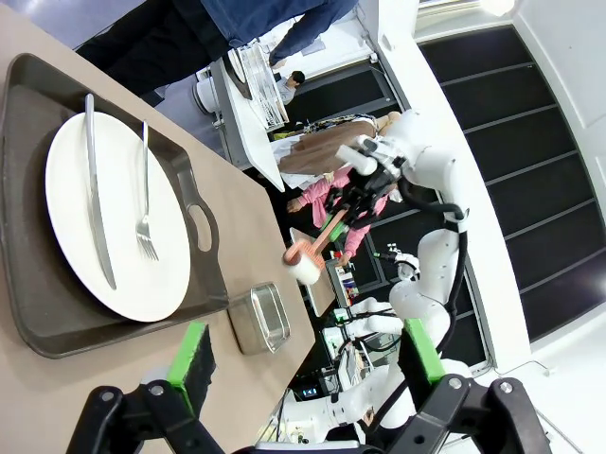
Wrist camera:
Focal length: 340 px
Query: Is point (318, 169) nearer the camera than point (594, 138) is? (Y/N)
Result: Y
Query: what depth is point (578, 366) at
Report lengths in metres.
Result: approx. 3.01 m
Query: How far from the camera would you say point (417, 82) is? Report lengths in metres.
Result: approx. 4.64 m
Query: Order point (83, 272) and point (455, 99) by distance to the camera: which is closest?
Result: point (83, 272)
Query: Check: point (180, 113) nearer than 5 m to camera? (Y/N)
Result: Y
